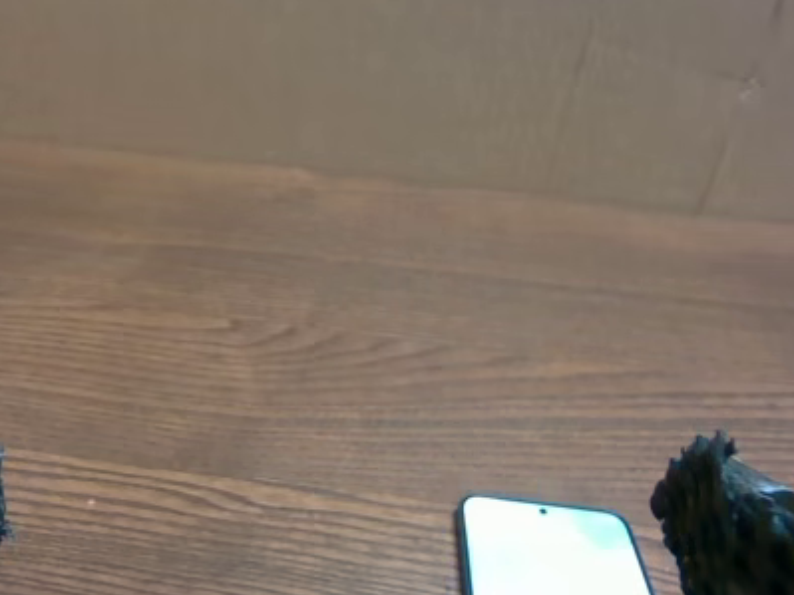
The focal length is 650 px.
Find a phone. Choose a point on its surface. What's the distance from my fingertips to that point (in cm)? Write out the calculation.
Where the fingertips would meet: at (309, 485), depth ~ 9.5 cm
Phone: at (550, 560), depth ~ 26.7 cm
Forward = object depth - fingertip depth = 26.7 - 9.5 = 17.2 cm
Right of the fingertips ~ 9.8 cm
Down from the fingertips ~ 9.3 cm
Distance = sqrt(forward**2 + right**2 + down**2) = sqrt(17.2**2 + 9.8**2 + 9.3**2) = 21.9 cm
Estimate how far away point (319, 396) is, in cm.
35.2
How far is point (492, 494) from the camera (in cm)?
30.2
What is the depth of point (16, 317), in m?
0.39
